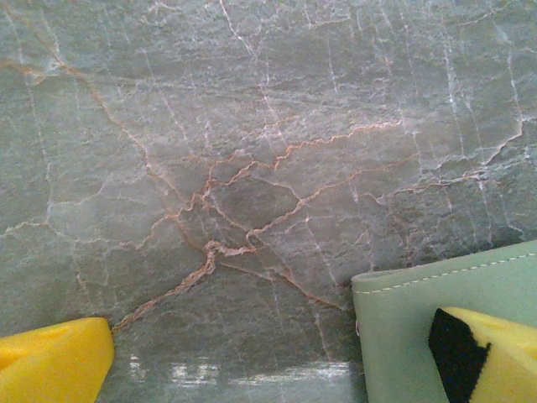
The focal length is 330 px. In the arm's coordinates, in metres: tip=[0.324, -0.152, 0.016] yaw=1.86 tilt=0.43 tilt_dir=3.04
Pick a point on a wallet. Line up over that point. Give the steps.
Wallet: pixel (492, 281)
Where the gripper would land: (265, 316)
Error right in the image ≈ 0.064 m
Error up in the image ≈ 0.011 m
Image right, in the arm's axes = (cos(yaw), sin(yaw)) = (cos(1.86), sin(1.86)) = (-0.285, 0.958)
Image up, in the arm's axes = (-sin(yaw), cos(yaw)) = (-0.958, -0.285)
Move = error right × image right + error up × image up = 0.064 × (-0.285, 0.958) + 0.011 × (-0.958, -0.285) = (-0.029, 0.058) m
Goal = tip + move = (0.324, -0.152) + (-0.029, 0.058) = (0.295, -0.094) m
Length of the move = √((-0.029)² + 0.058²) = 0.065 m
Lined up to begin with (within 0.02 m)? 0.065 ≥ 0.02, so no
